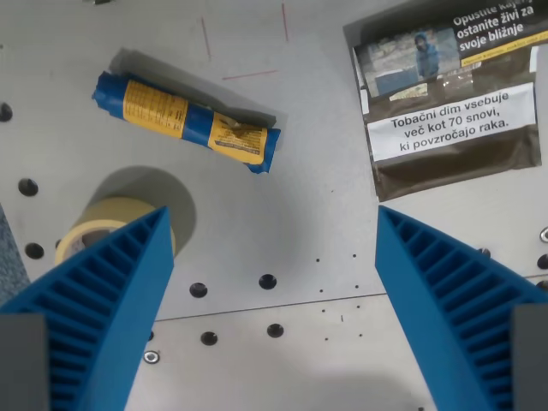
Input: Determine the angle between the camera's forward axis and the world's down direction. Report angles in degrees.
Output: Approximately 24 degrees.
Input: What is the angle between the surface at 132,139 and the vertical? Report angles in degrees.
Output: Approximately 90 degrees.
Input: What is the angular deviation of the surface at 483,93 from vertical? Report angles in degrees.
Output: Approximately 83 degrees.
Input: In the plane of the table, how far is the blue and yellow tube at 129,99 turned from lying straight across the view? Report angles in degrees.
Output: Approximately 20 degrees.
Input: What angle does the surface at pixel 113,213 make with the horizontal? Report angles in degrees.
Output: Approximately 89 degrees.
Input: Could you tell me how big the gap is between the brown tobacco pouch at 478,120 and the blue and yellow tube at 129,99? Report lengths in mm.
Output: Approximately 74 mm.
